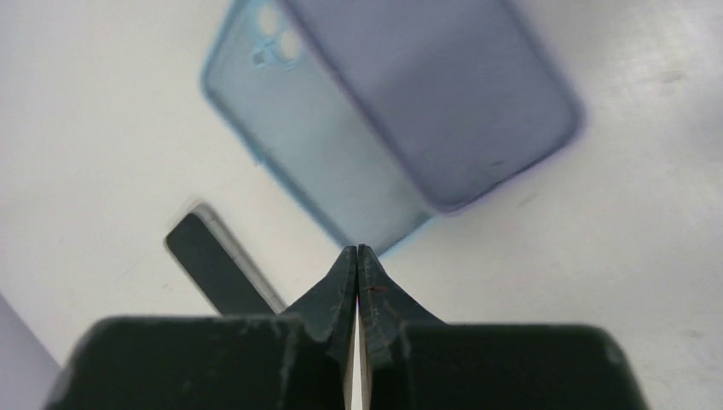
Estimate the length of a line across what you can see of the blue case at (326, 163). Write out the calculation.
Physical size: about 15.0 cm
Endpoints: (223, 26), (389, 247)
Size in the image = sqrt((389 - 223)^2 + (247 - 26)^2) = 276 px
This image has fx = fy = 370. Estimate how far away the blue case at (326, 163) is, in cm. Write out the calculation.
Distance from the camera = focal length * physical size / size in the image = 370 * 15.0 / 276 = 20.1 cm
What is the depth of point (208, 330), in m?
0.03
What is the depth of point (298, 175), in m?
0.21
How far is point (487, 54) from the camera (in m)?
0.15
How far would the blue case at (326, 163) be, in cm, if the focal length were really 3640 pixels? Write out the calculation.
Distance from the camera = focal length * physical size / size in the image = 3640 * 15.0 / 276 = 197.8 cm
